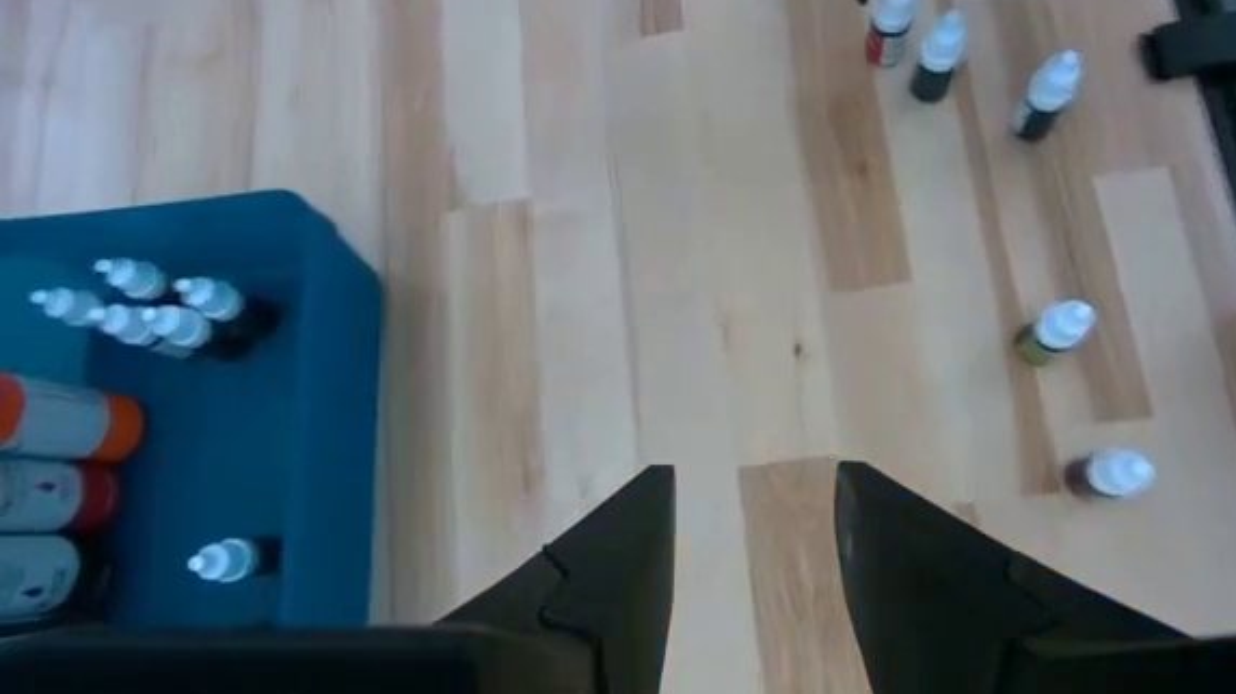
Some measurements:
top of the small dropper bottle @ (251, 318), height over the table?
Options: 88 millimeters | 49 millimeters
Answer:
49 millimeters
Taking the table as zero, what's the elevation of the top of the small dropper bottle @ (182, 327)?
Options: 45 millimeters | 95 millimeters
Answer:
45 millimeters
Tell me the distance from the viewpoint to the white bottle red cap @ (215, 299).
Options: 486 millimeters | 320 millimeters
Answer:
320 millimeters
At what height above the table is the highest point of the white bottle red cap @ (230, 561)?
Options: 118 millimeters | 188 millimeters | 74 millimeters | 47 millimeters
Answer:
47 millimeters
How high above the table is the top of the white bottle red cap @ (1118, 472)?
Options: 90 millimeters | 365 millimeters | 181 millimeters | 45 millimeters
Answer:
45 millimeters
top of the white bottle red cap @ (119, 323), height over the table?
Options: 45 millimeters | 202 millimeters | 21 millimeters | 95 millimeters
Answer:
45 millimeters
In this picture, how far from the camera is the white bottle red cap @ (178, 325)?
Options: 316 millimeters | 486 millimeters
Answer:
316 millimeters
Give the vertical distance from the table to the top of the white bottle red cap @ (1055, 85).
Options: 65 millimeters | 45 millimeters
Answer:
45 millimeters
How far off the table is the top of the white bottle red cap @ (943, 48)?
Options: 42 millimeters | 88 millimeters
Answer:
42 millimeters
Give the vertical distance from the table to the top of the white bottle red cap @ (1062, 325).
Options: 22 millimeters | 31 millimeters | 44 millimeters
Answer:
44 millimeters
